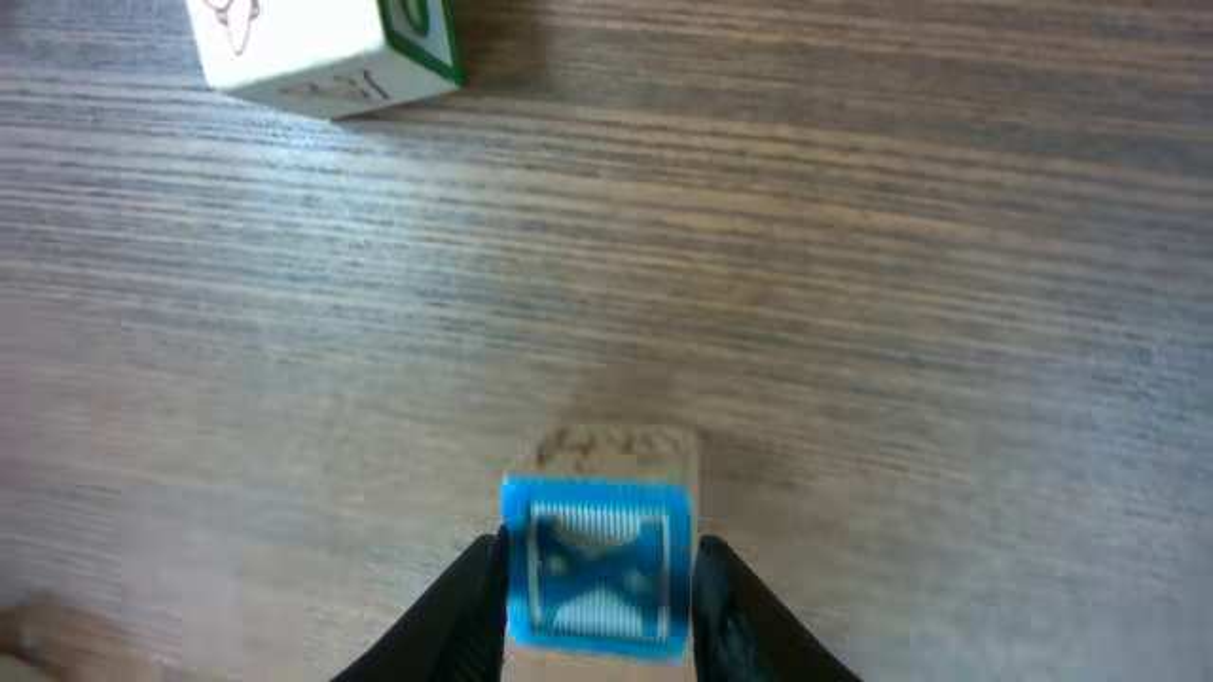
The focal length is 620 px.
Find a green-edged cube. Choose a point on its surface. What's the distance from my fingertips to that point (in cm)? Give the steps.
Where the fingertips would meet: pixel (599, 564), depth ≈ 9.5 cm
Green-edged cube: pixel (325, 48), depth ≈ 9.0 cm
Ahead = object depth - fingertip depth = 9.0 - 9.5 = -0.5 cm
Right of the fingertips ≈ -4.1 cm
Down from the fingertips ≈ -7.8 cm
Straight-line distance = √(ahead² + right² + down²) = √((-0.5)² + (-4.1)² + (-7.8)²) = 8.8 cm
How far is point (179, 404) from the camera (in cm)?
13.9
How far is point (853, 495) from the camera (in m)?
0.119
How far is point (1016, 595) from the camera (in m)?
0.118
